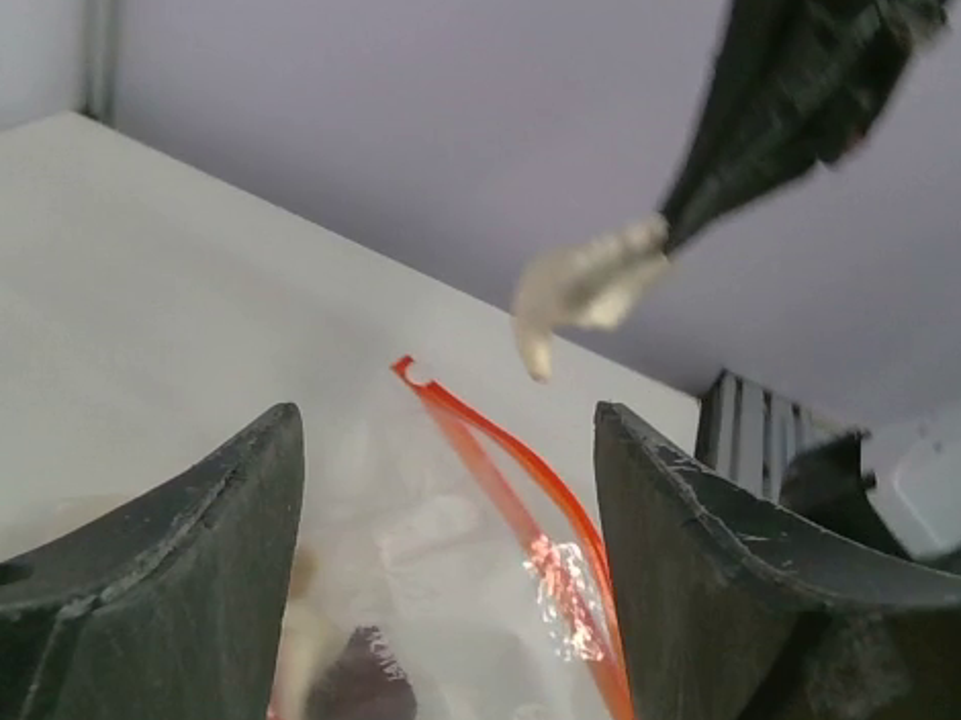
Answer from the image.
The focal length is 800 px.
(1) State the distance between the gripper fingertips and the orange zip strip.
Solution: about 0.275 meters
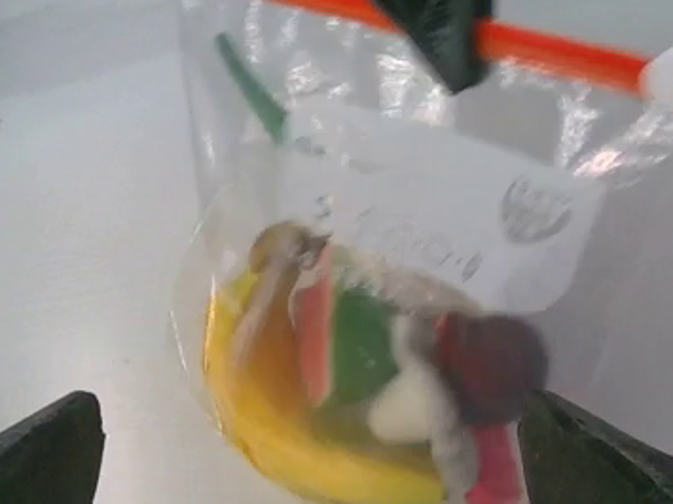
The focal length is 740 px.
(2) State the distance between the gripper fingertips and the bag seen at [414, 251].
Solution: about 0.143 meters
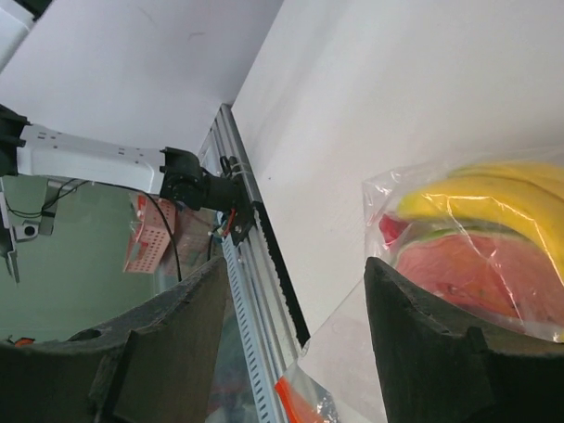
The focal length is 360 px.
(3) State the distance between the gripper fingertips and the banana seen at [516, 204].
Solution: about 0.138 meters
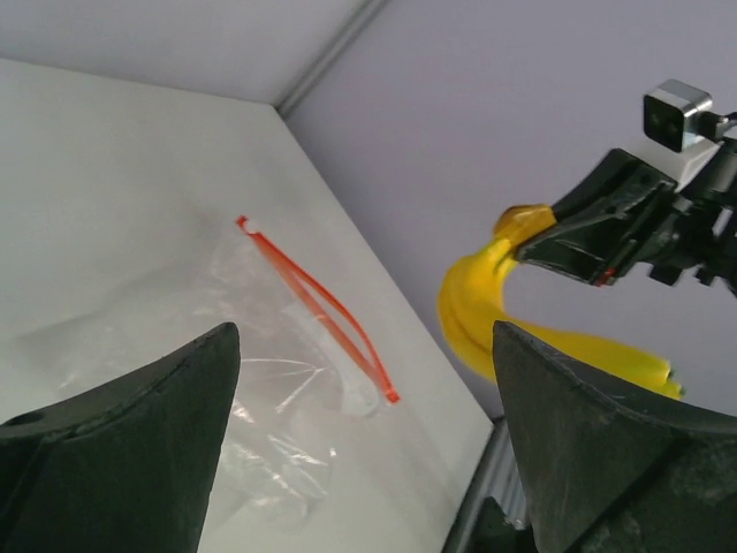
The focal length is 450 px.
(4) State the distance between the gripper fingertips and the yellow banana.
Solution: about 0.182 meters
